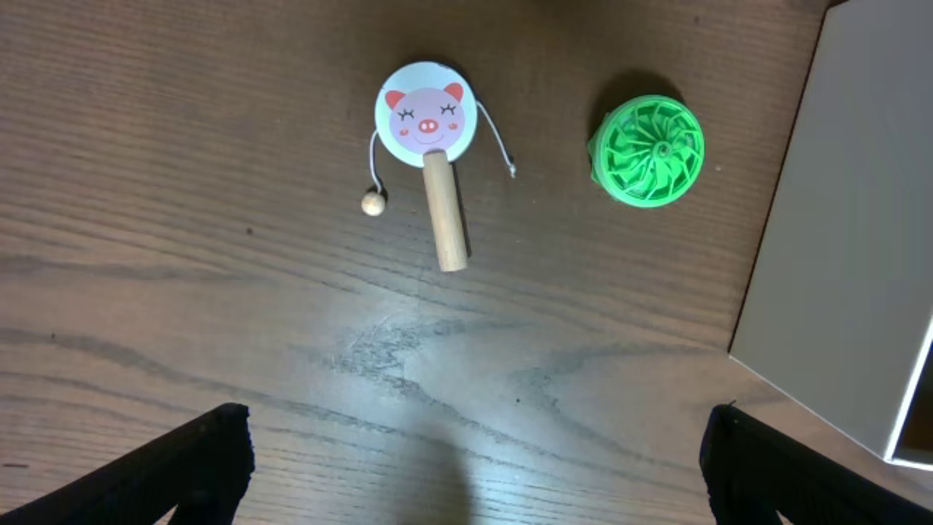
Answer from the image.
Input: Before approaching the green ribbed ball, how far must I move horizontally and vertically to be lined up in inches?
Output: right by 3.3 in / up by 0.9 in
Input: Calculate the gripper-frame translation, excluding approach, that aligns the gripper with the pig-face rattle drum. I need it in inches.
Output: left by 0.8 in / up by 1.2 in
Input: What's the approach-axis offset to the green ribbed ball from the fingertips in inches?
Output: 5.8 in
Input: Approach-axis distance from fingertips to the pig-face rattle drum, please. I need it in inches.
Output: 6.5 in
